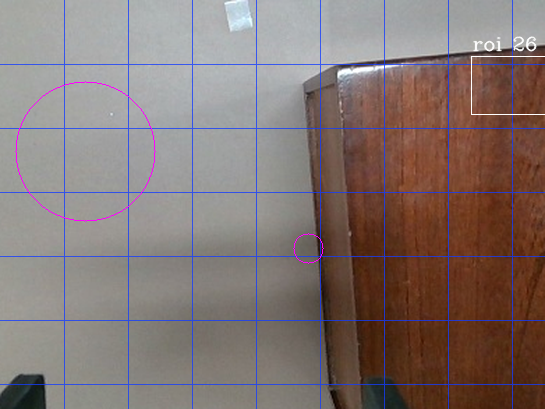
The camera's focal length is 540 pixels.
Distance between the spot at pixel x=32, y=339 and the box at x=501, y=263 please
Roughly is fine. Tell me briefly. Just about 48cm.
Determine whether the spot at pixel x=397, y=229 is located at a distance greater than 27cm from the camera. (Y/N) Y
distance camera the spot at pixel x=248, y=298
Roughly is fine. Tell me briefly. 59cm.
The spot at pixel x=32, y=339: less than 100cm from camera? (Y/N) Y
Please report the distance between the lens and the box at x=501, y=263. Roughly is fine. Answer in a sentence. I'd say 38cm.
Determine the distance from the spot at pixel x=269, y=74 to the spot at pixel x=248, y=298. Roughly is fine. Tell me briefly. approx 24cm
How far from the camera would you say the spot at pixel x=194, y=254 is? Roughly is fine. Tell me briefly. Close to 58cm.
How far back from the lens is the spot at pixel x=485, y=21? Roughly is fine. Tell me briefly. Close to 56cm.
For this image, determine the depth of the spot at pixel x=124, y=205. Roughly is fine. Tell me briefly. Close to 56cm.
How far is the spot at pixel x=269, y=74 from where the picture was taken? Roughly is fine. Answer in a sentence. The camera is 55cm from the spot at pixel x=269, y=74.
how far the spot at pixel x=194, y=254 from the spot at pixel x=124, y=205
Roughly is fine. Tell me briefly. roughly 9cm
